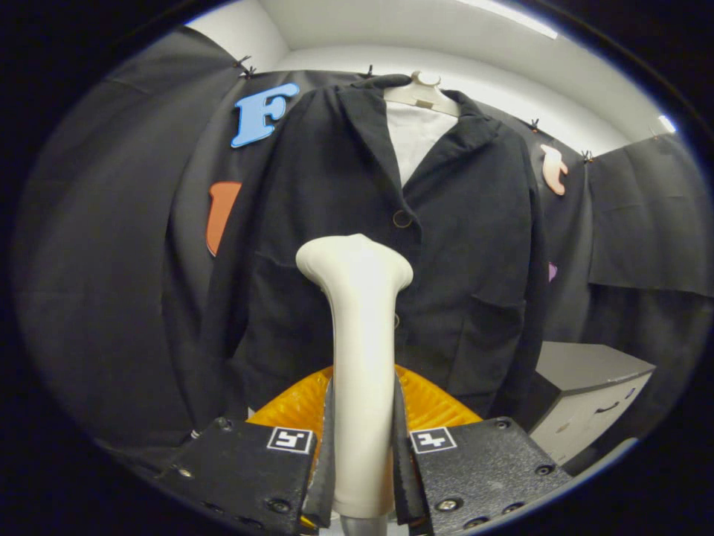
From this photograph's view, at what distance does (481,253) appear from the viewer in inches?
9.95

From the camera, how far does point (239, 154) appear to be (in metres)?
0.670

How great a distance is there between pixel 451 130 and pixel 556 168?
3.027 feet

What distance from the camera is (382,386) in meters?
0.103

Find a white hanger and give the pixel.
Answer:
[422, 90]

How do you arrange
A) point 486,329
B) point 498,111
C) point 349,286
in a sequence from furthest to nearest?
point 498,111 → point 486,329 → point 349,286

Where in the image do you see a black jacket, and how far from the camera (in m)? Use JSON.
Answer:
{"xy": [347, 222], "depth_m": 0.258}

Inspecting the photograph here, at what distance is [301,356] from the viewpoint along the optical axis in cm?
23.9

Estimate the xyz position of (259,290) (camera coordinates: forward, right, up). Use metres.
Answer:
(0.248, -0.107, -0.028)

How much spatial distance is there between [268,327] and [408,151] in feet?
0.982

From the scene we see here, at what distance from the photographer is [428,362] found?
24.2 centimetres

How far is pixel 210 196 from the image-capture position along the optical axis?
2.190 ft

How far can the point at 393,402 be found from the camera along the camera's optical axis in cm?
9.8

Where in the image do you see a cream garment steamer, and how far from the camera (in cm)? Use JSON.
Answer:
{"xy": [362, 357], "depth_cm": 11.3}

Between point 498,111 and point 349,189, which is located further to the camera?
point 498,111

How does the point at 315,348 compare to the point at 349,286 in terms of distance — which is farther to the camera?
the point at 315,348

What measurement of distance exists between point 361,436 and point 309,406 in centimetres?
2.9

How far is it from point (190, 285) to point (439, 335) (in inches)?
30.25

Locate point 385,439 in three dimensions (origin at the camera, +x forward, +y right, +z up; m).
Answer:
(0.080, 0.012, -0.089)

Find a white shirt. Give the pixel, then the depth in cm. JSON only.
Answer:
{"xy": [416, 138], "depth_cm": 27.8}

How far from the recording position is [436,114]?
28.0 centimetres
